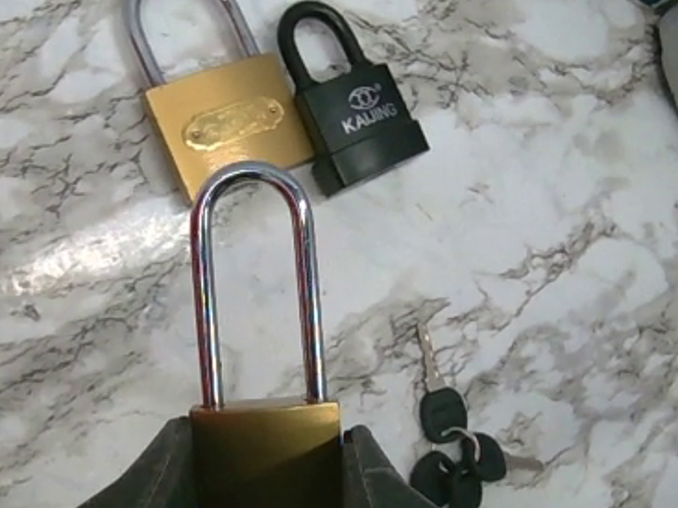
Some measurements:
The estimate for the length of the black padlock at (x=355, y=113) is 89 millimetres.
Out of the brass padlock at (x=268, y=455) and the key at (x=440, y=409), the one further from the camera is the key.
